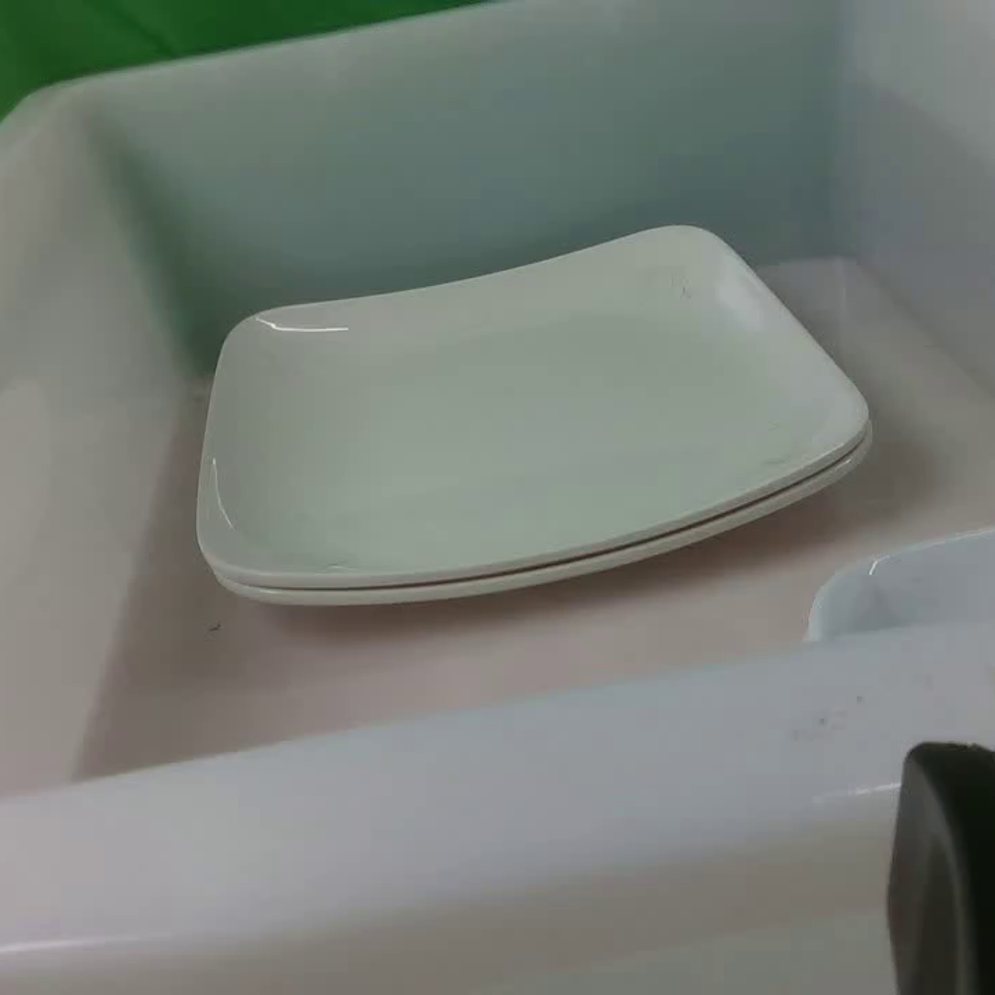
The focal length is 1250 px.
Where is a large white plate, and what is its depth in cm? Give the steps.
Position in the image: (498, 423)
Endpoints: (200, 481), (821, 350)
Span in the image = sqrt((821 - 200)^2 + (481 - 350)^2) = 635 px
Actual span ≈ 22.6 cm
Depth = focal length * actual span / span in the image = 1250 * 22.6 / 635 = 44.5 cm
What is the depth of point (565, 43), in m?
0.553
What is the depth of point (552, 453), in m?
0.457
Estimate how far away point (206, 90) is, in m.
0.552
